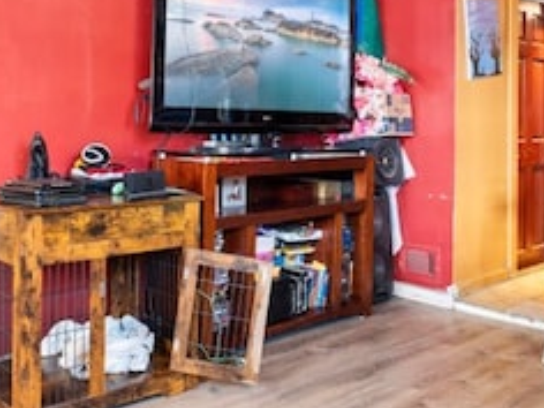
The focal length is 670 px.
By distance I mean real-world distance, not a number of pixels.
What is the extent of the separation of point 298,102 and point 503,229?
174 centimetres

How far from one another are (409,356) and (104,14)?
207cm

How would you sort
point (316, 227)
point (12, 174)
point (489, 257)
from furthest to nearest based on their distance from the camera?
1. point (489, 257)
2. point (316, 227)
3. point (12, 174)

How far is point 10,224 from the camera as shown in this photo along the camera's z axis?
227 centimetres

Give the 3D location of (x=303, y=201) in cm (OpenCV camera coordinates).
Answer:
(16, -3, 360)

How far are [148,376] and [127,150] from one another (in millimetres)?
1040

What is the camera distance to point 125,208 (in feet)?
8.09

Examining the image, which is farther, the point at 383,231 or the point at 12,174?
the point at 383,231

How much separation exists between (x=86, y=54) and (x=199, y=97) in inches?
21.6

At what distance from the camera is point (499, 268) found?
436 cm

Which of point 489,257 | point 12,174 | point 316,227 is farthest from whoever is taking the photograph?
point 489,257

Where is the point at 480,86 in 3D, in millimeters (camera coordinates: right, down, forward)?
(1275, -733, 4040)

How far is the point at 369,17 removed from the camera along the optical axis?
13.3 feet

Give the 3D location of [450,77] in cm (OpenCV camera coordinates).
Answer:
(106, -76, 390)

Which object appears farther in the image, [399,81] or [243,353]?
[399,81]

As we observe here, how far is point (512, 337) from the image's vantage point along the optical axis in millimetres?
3424

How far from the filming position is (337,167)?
3486 millimetres

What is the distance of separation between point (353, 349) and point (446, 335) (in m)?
0.54

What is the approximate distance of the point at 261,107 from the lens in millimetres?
3357

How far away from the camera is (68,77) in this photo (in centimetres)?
287

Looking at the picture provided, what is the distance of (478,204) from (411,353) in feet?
4.34

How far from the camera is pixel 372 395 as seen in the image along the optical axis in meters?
2.71

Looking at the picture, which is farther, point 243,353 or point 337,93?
point 337,93
